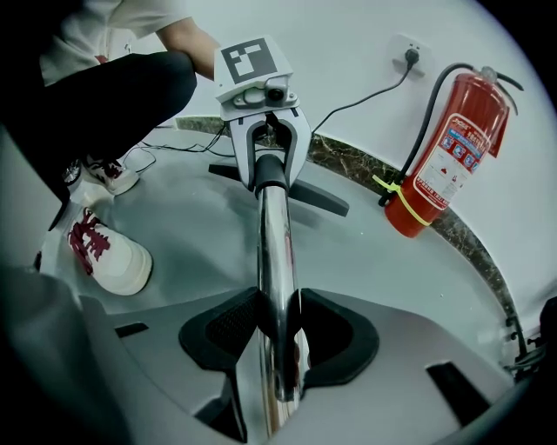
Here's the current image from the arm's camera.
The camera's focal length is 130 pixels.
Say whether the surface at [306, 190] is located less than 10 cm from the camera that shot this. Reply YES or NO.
NO
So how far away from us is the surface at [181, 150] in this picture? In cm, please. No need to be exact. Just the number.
45
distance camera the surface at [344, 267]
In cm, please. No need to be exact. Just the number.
22
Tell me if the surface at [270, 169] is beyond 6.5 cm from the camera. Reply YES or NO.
YES
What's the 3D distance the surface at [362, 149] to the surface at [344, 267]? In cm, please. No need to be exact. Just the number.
35
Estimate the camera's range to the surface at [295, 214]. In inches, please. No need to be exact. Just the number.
11
